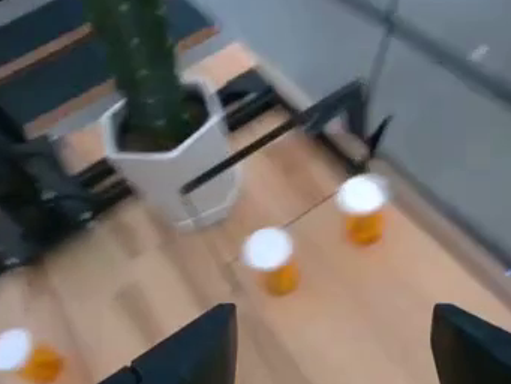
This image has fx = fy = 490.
Give me the range from the camera to the round white cap at (x=363, y=195).
476 mm

Would the round white cap at (x=363, y=195) go between two walls 25 mm apart? Reply YES or NO.
NO

